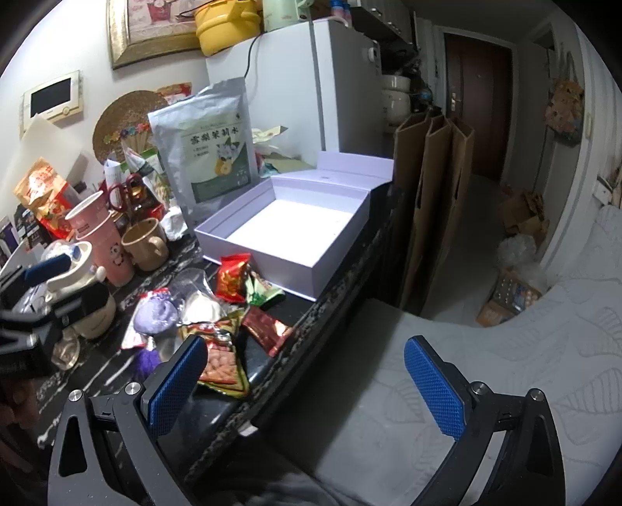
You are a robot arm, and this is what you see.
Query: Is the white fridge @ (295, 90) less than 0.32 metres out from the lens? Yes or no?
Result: no
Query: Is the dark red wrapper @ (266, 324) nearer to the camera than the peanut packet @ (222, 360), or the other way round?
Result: Between the peanut packet @ (222, 360) and the dark red wrapper @ (266, 324), the one more in the foreground is the peanut packet.
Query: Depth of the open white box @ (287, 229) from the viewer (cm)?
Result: The estimated depth of the open white box @ (287, 229) from the camera is 42.7 centimetres.
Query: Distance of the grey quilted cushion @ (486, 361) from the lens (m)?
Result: Looking through the camera, the grey quilted cushion @ (486, 361) is about 0.343 metres away.
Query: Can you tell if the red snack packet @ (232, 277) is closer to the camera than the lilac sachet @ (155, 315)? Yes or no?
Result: no
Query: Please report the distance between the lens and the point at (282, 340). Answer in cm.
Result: The camera sees the point at (282, 340) at a depth of 26.1 centimetres.
